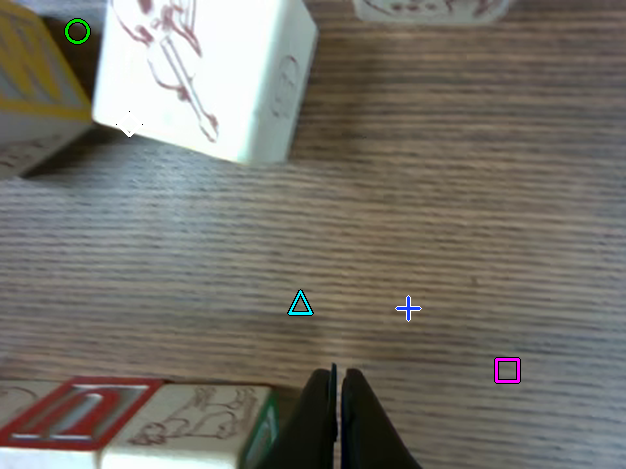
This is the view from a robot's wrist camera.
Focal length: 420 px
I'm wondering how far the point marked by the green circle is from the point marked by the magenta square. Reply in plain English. The actual distance between the point marked by the magenta square and the point marked by the green circle is close to 13.2 centimeters.
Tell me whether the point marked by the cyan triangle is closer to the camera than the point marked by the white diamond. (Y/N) N
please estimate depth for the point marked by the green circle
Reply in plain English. The distance from the camera to the point marked by the green circle is 10.3 centimeters.
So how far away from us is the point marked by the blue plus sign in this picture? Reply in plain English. The distance between the lens and the point marked by the blue plus sign is 10.2 centimeters.
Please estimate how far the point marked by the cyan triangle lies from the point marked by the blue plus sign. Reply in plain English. The Euclidean distance from the point marked by the cyan triangle to the point marked by the blue plus sign measures 2.7 centimeters.
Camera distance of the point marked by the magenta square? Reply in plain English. From the lens, the point marked by the magenta square is about 10.0 centimeters away.
